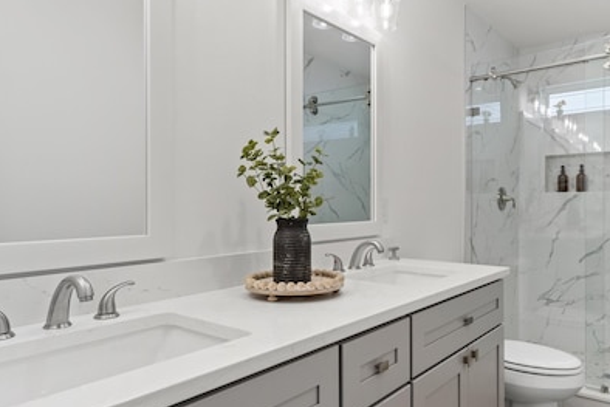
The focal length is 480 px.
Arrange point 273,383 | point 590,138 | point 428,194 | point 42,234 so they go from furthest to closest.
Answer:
point 590,138
point 428,194
point 42,234
point 273,383

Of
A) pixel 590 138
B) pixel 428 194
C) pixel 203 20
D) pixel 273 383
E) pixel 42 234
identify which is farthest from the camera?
pixel 590 138

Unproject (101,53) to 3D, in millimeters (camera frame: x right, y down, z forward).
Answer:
(-502, -374, 1229)

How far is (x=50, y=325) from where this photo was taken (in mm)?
1045

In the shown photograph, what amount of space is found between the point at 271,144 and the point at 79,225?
67 centimetres

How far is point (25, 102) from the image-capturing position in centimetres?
111

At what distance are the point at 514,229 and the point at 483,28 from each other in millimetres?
1425

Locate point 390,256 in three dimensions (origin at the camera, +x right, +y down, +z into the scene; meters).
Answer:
(0.39, 0.24, 2.15)

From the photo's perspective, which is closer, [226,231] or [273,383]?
[273,383]

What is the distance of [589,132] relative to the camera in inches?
120

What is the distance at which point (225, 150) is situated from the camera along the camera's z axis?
1.50m

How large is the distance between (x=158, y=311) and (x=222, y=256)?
1.08 feet

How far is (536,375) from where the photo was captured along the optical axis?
2155mm

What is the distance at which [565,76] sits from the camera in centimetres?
314

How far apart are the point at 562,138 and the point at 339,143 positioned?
207 cm

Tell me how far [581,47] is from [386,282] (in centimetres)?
268

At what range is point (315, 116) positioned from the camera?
1818 millimetres

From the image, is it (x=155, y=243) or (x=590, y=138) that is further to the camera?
(x=590, y=138)

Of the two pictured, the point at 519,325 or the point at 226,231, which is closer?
the point at 226,231

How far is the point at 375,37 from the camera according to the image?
6.88 feet

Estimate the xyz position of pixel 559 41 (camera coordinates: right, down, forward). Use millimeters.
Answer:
(1917, -1221, 3454)

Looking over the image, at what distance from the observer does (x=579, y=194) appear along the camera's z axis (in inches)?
123

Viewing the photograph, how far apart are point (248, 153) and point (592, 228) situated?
264 cm
